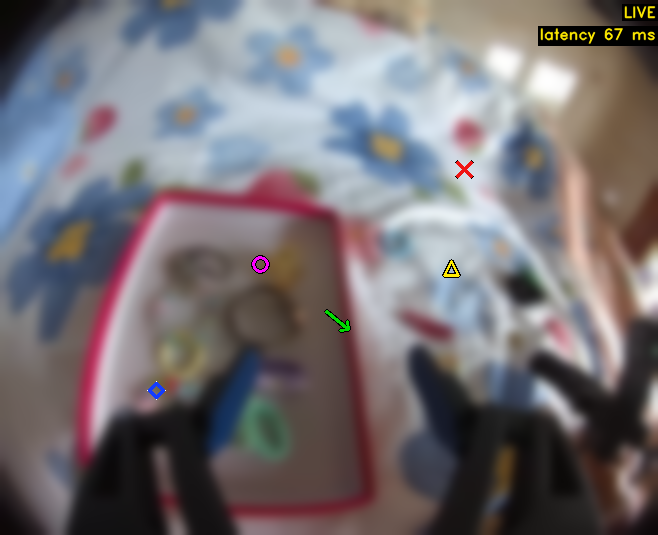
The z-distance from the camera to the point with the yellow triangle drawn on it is 33cm.
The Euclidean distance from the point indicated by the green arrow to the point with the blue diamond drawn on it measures 17cm.
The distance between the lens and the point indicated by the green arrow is 21cm.
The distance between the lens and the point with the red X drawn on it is 56cm.
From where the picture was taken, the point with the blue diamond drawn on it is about 15cm away.
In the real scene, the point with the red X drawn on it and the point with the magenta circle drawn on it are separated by 60cm, point to point.
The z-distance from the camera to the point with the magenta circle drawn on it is 24cm.
